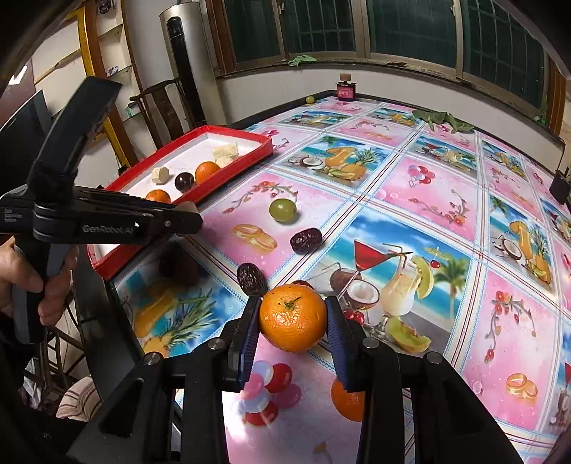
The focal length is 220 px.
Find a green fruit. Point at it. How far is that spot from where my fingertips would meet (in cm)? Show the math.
Where the fingertips would meet: at (293, 306), depth ≈ 12.9 cm
Green fruit: at (282, 208), depth ≈ 20.5 cm
Forward = object depth - fingertip depth = 20.5 - 12.9 = 7.6 cm
Right of the fingertips ≈ -1.0 cm
Down from the fingertips ≈ -7.1 cm
Total distance = √(forward² + right² + down²) = √(7.6² + (-1.0)² + (-7.1)²) = 10.4 cm
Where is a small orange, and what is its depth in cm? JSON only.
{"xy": [292, 311], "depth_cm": 9.8}
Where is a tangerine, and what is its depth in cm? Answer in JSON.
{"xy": [207, 168], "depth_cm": 25.0}
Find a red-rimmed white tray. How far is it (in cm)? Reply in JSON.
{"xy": [193, 149], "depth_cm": 38.0}
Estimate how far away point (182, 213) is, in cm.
15.6
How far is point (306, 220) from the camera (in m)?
0.22
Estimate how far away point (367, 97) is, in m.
0.57
